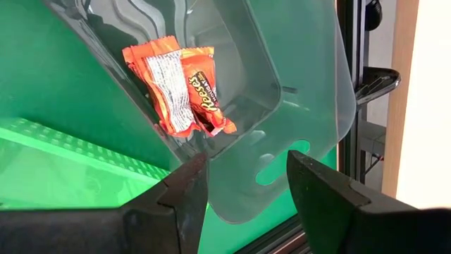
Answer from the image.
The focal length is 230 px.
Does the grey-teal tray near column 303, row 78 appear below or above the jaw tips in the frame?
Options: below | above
above

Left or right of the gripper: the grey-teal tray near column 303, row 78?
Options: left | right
right

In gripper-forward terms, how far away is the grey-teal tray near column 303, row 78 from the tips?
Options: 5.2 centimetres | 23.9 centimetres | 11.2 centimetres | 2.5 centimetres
11.2 centimetres

